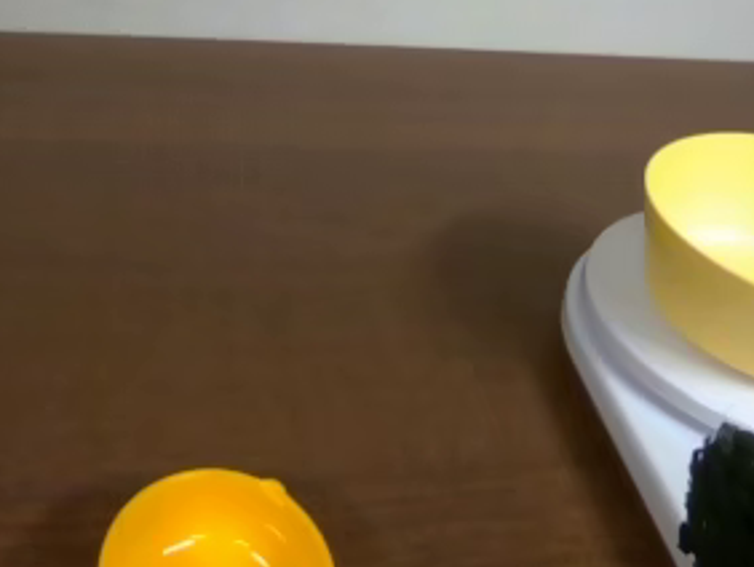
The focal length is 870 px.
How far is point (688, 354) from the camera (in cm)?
31.4
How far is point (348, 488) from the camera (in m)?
0.297
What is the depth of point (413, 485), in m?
0.301
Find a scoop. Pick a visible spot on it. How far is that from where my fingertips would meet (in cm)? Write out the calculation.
Where the fingertips would meet: pixel (293, 470), depth ≈ 9.5 cm
Scoop: pixel (215, 560), depth ≈ 25.0 cm
Forward = object depth - fingertip depth = 25.0 - 9.5 = 15.5 cm
Right of the fingertips ≈ -2.4 cm
Down from the fingertips ≈ 8.1 cm
Straight-line distance = sqrt(forward^2 + right^2 + down^2) = sqrt(15.5^2 + (-2.4)^2 + 8.1^2) = 17.7 cm
